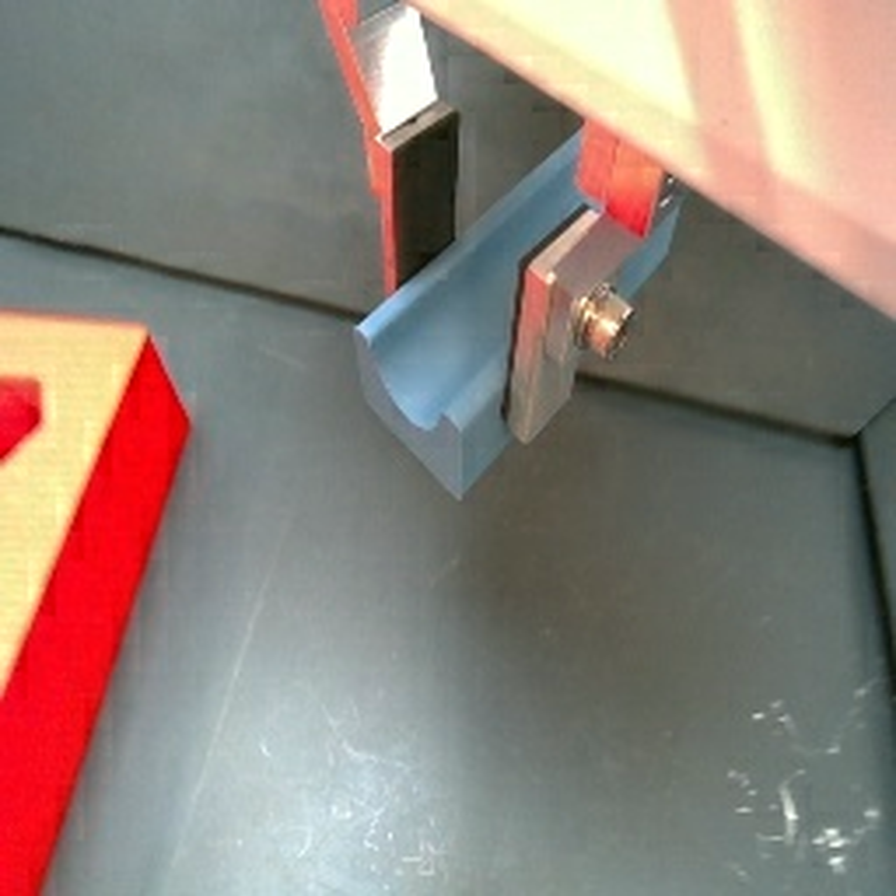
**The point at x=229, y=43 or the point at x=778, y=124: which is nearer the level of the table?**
point at x=229, y=43

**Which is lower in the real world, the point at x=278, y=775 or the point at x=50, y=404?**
point at x=278, y=775

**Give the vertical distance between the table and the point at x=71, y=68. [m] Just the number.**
0.059

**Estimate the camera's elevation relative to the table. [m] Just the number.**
0.213

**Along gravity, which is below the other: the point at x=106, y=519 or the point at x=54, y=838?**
point at x=54, y=838

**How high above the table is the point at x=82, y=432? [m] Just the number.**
0.049

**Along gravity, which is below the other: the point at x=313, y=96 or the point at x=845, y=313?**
point at x=845, y=313

